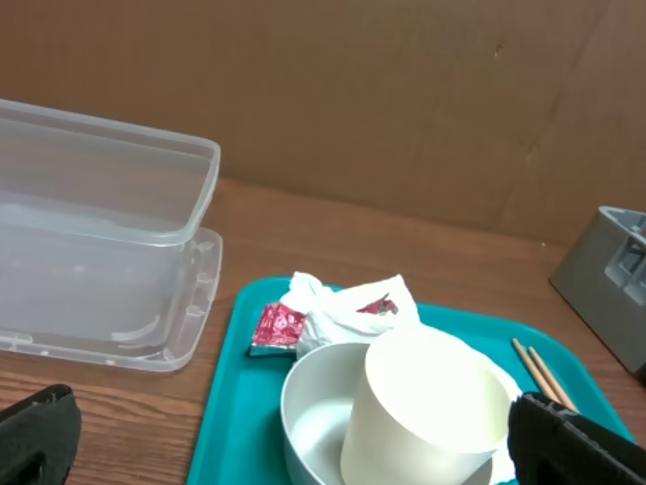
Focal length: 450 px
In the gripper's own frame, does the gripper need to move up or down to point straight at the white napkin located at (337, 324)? You'd move down.
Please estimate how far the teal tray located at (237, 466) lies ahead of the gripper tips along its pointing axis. It's 0.106 m.
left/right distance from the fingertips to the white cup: 0.064 m to the right, approximately.
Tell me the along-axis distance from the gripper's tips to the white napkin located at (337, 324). About 0.206 m along the axis.
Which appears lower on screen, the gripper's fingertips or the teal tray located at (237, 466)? The teal tray located at (237, 466) is lower in the photo.
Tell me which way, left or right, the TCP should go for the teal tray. The answer is left.
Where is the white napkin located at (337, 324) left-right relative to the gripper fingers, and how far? 0.030 m to the right, more or less.
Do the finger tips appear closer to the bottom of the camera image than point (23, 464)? No.
